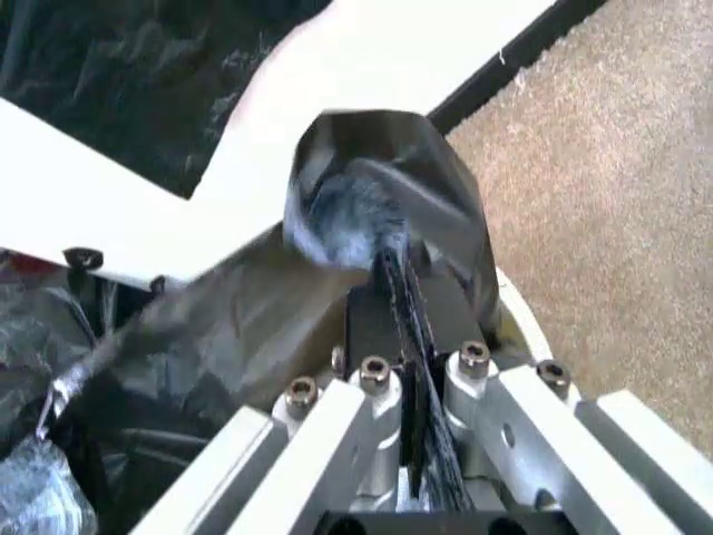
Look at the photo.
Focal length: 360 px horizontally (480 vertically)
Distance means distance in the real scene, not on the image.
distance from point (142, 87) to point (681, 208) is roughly 62cm
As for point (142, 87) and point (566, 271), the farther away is point (566, 271).
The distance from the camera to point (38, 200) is 57cm.
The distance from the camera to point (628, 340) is 41cm.
